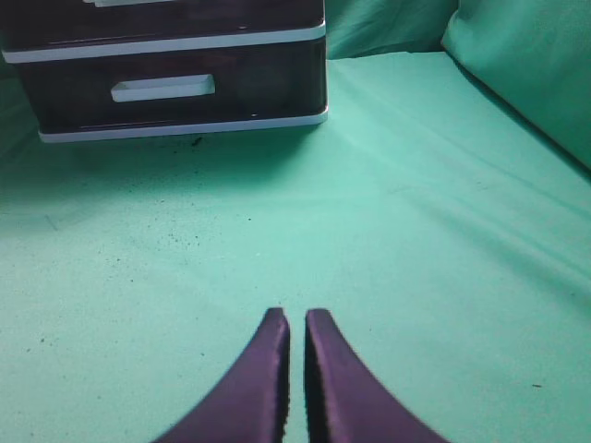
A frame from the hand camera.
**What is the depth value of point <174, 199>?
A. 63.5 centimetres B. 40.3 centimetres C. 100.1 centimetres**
B

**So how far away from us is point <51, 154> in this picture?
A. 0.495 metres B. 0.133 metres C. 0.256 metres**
A

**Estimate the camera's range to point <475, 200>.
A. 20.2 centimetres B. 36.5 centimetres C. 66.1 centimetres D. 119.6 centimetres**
B

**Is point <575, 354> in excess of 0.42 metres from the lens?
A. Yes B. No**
B

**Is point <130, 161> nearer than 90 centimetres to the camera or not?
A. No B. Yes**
B

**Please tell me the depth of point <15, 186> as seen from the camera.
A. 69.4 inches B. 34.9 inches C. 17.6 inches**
C

